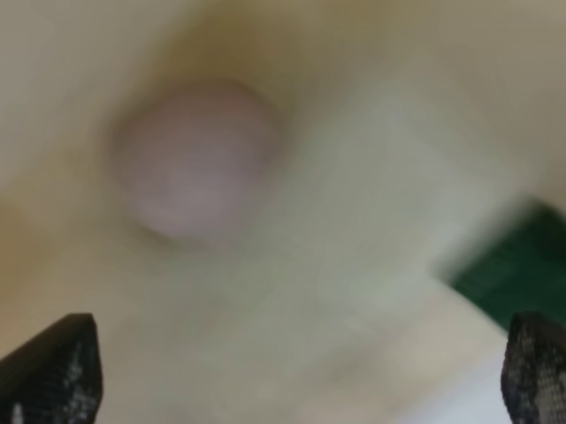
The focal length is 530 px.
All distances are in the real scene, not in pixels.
The distance of the spot at x=522, y=329 from the spot at x=517, y=331 is about 0.2 cm.
Of the spot at x=24, y=371 and the spot at x=499, y=408, the one nearer the lens is the spot at x=24, y=371.
Straight-line distance, the spot at x=541, y=328 to the spot at x=27, y=367: 9.6 cm.
The camera sees the spot at x=541, y=328 at a depth of 10.6 cm.
